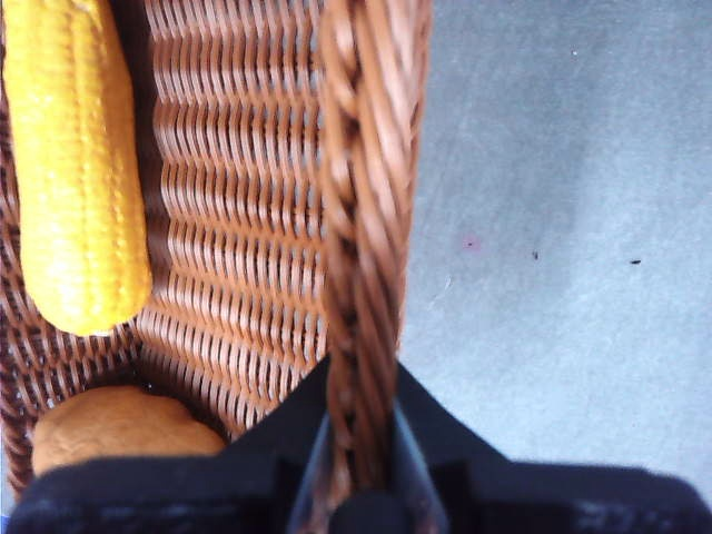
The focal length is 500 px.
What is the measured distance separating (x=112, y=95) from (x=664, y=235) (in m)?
0.284

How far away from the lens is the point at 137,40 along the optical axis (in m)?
0.196

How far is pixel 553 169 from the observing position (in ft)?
0.954

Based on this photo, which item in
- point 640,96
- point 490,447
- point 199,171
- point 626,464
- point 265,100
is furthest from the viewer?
point 626,464

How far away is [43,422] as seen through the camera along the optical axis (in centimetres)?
20.6

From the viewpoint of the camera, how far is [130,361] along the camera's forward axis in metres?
0.234

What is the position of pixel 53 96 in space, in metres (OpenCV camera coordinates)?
(-0.109, -0.059, 0.177)

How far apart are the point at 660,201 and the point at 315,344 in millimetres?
221

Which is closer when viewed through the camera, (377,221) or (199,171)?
(377,221)

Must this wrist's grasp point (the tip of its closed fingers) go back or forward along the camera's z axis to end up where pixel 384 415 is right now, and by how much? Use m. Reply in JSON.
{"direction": "back", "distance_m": 0.038}

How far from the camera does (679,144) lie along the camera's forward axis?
0.277 m

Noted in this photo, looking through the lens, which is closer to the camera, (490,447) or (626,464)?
(490,447)

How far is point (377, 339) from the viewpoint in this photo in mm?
95

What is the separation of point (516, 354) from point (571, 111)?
146 millimetres

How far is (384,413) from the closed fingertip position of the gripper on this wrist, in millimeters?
38

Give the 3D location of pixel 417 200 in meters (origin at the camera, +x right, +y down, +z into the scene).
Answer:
(0.032, -0.040, 0.307)

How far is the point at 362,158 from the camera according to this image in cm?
8.8

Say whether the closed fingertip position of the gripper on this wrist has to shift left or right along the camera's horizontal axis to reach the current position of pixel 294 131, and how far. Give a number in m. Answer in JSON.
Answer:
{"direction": "left", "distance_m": 0.023}

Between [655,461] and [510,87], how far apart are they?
23.9 cm

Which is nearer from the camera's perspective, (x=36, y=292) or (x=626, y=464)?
(x=36, y=292)

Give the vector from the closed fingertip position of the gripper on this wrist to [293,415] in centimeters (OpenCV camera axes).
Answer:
(-1.3, 0.2, -4.1)

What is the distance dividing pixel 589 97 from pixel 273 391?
23.3cm

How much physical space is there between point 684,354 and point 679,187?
9.6cm

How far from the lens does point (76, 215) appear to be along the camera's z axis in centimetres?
18.4

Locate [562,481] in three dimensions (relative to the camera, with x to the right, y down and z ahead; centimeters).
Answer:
(2.2, 2.4, 5.6)

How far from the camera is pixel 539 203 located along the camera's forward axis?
295 millimetres

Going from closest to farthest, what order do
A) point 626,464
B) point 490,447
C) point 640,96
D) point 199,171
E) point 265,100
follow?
1. point 490,447
2. point 265,100
3. point 199,171
4. point 640,96
5. point 626,464
